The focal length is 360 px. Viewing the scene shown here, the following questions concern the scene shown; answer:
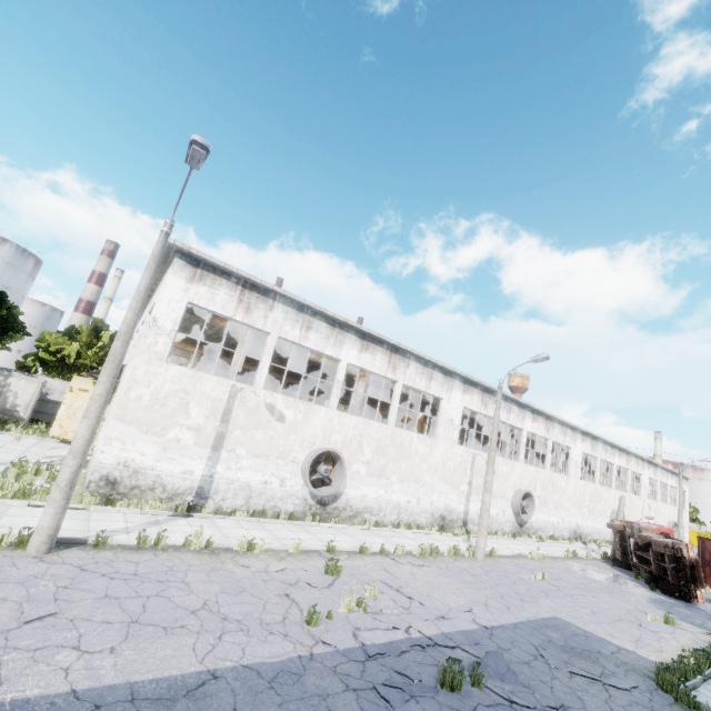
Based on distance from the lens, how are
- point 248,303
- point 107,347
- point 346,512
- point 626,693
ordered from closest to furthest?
point 626,693 < point 248,303 < point 346,512 < point 107,347

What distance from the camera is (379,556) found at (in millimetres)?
14016

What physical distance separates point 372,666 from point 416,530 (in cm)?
1407

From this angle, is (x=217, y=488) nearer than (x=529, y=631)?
No

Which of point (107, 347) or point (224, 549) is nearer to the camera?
point (224, 549)

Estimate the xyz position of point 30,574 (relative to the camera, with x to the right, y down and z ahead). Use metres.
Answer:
(-6.62, 4.47, 7.25)

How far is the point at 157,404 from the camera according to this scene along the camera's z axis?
13.7 meters

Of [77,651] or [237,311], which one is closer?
[77,651]

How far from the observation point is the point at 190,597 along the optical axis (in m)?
7.79

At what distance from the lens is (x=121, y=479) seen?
12.8m

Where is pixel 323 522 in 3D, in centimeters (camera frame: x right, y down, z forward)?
(-155, 819, 1741)

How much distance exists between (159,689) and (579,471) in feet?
122

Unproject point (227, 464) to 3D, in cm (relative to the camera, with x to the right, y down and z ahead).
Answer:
(-541, 461, 1498)

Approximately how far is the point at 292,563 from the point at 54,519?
6375 mm

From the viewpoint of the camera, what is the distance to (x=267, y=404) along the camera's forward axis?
53.1 ft

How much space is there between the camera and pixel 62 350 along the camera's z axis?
29.7 m

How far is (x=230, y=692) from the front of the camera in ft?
17.6

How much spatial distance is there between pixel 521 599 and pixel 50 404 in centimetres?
3558

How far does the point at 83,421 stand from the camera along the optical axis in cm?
880

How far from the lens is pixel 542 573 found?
16.1 meters

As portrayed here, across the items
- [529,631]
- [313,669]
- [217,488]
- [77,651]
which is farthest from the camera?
[217,488]

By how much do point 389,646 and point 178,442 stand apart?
10.4 metres

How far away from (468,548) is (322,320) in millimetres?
13398
